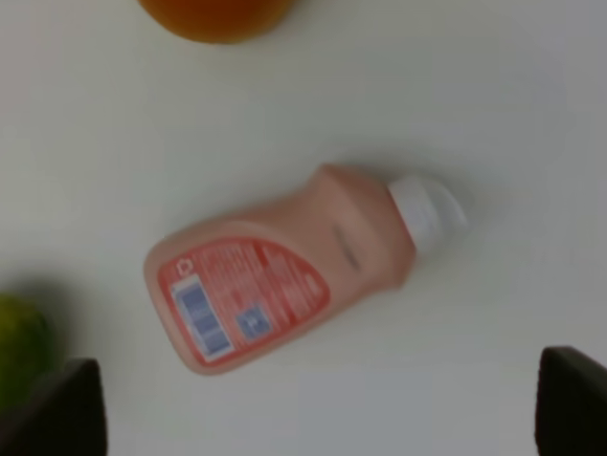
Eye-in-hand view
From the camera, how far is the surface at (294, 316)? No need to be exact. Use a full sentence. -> The image puts the surface at (294, 316) at a depth of 0.23 metres.
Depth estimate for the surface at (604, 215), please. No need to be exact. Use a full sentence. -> In this image, the depth of the surface at (604, 215) is roughly 0.24 metres.
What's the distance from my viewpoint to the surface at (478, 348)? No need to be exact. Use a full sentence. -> Measured from the camera, the surface at (478, 348) is 0.25 metres away.
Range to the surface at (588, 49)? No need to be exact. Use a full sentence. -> From where the picture was taken, the surface at (588, 49) is about 0.24 metres away.
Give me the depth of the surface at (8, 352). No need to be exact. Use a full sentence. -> The distance from the camera to the surface at (8, 352) is 0.22 metres.
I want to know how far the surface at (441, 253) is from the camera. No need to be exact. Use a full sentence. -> The range from the camera to the surface at (441, 253) is 0.25 metres.
